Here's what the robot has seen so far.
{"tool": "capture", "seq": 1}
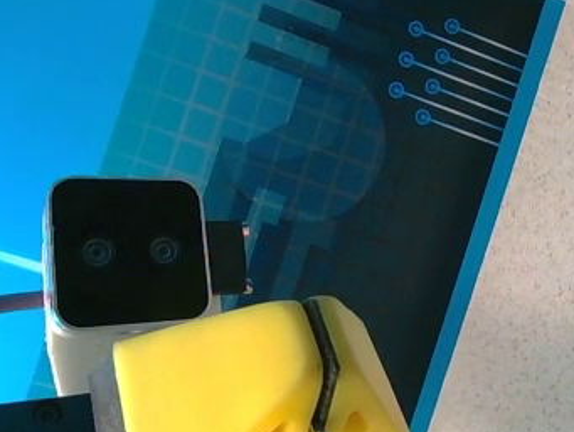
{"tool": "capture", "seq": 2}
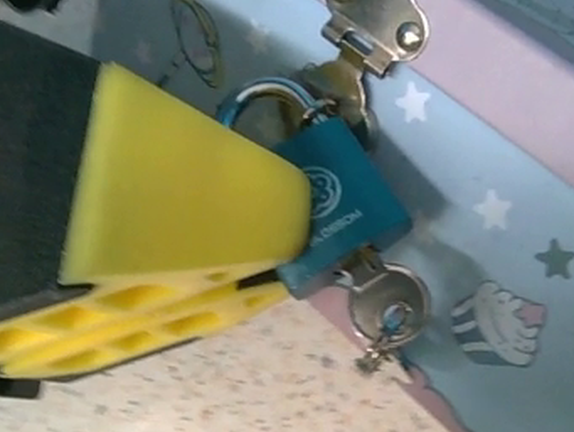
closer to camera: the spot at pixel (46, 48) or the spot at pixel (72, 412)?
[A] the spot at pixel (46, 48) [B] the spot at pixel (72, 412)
A
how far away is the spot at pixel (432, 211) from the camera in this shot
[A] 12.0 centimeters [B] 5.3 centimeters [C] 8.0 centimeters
A
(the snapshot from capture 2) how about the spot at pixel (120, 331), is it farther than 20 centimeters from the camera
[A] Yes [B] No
B
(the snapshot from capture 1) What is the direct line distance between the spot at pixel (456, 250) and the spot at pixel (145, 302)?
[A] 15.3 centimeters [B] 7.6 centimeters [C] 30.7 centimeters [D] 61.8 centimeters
D
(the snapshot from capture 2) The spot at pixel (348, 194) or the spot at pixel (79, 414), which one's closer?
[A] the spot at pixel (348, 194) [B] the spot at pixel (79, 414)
A
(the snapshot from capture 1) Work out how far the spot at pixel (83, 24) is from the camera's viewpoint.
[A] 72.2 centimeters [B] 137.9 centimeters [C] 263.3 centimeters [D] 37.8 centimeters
A
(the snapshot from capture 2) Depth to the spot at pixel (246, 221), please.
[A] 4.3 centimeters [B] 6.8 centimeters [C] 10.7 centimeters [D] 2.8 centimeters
C
